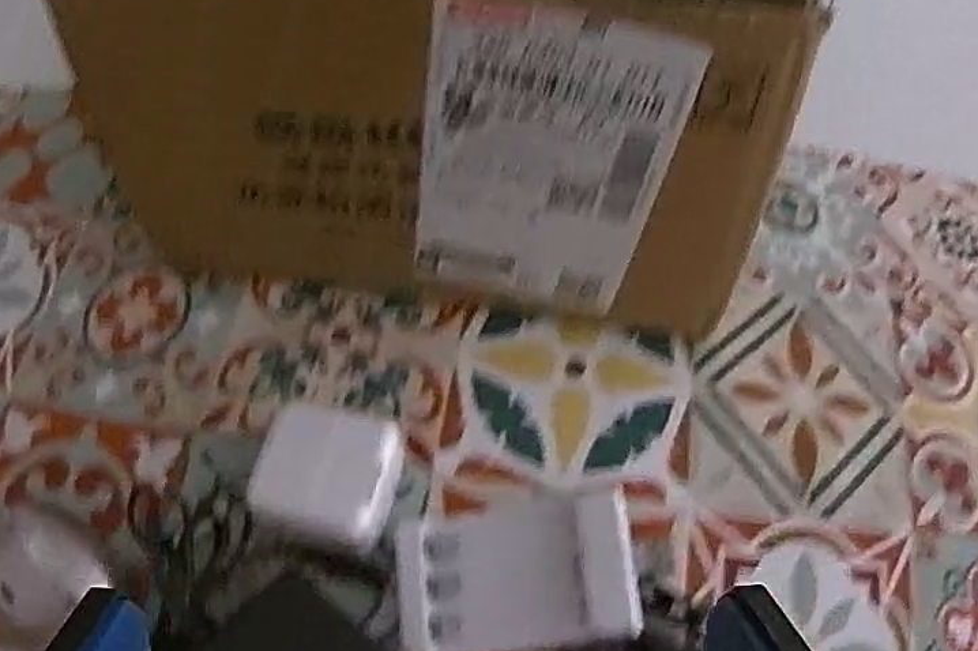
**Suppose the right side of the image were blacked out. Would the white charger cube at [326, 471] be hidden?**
no

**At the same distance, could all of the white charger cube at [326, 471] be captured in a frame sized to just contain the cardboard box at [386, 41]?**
yes

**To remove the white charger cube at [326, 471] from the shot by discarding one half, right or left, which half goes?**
left

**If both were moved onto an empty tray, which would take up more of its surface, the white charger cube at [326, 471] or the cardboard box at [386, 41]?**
the cardboard box

